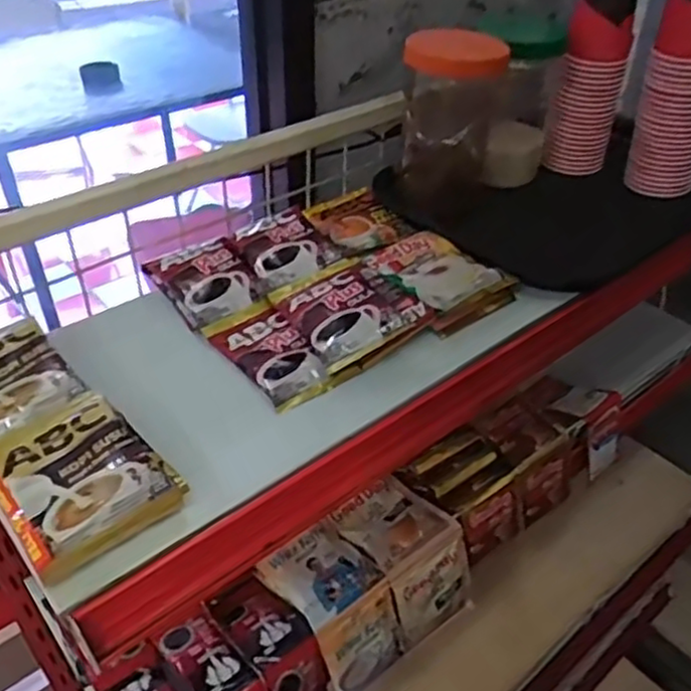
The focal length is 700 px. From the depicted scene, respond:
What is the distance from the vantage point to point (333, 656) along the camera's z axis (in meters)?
0.609

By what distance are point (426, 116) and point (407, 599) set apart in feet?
1.505

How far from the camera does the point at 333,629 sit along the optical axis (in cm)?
60.5

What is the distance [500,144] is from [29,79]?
182.5 centimetres

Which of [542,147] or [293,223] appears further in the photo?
[542,147]

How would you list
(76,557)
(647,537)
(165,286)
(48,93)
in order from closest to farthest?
(76,557), (165,286), (647,537), (48,93)

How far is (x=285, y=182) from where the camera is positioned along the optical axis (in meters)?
0.752

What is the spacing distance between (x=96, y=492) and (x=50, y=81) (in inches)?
79.96

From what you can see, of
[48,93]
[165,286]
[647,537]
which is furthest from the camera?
[48,93]

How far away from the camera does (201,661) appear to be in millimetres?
571

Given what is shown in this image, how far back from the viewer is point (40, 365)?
19.40 inches

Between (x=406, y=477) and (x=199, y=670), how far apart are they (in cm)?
27.6

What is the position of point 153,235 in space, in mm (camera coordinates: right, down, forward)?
(-578, -330, 2114)

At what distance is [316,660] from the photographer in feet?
1.989

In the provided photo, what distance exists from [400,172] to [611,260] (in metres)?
0.383

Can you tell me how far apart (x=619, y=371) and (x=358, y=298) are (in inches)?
27.76

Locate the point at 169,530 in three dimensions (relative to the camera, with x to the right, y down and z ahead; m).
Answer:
(-0.108, 0.113, 0.430)

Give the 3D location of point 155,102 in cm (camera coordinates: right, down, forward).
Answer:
(-54.4, -69.7, 201.3)

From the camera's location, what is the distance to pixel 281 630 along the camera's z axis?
59.8cm

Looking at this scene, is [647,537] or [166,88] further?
[166,88]

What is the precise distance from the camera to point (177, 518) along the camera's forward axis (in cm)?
43.7

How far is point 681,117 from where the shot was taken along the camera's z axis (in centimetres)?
71.2
